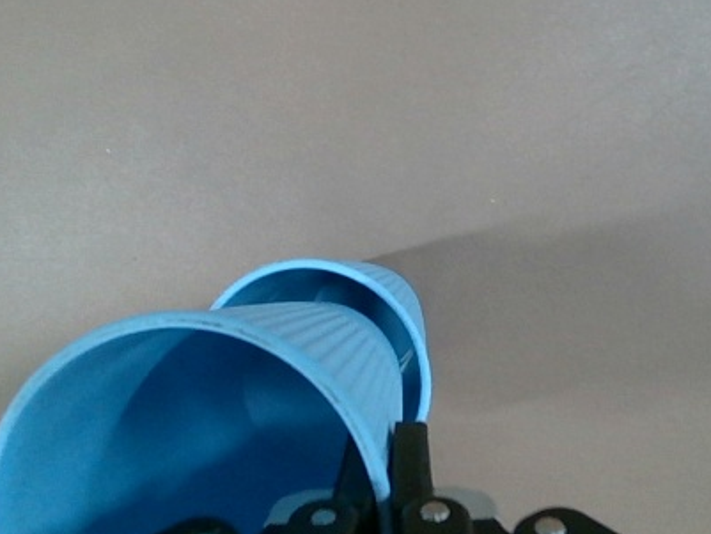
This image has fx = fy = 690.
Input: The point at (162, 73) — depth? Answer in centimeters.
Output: 34.2 centimetres.
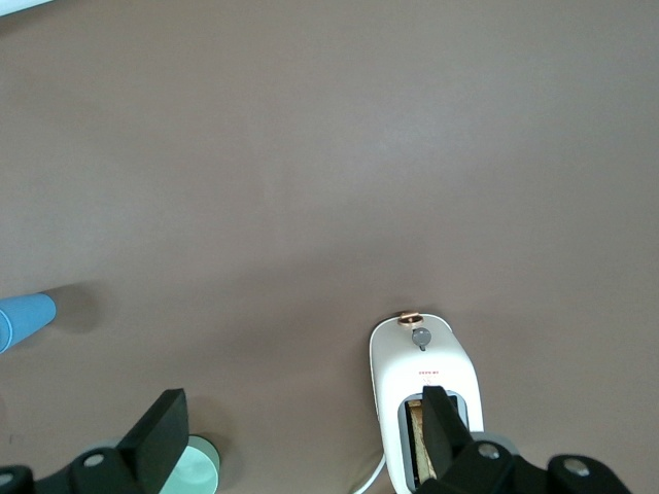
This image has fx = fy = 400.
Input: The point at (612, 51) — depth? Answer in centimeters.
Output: 56.8 centimetres.
